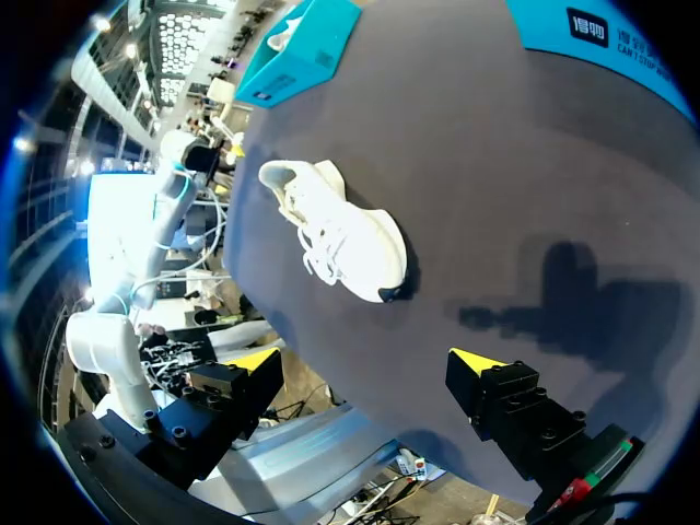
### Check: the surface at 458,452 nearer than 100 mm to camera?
no

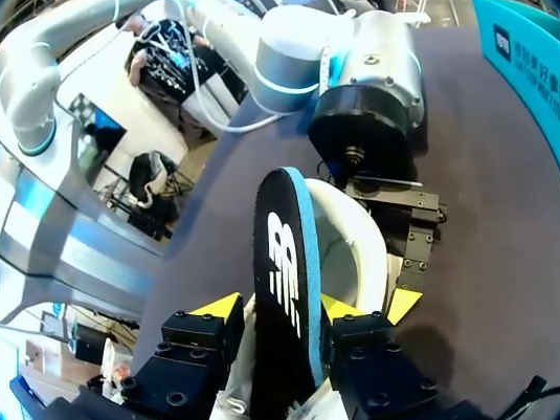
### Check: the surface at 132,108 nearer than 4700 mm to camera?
yes

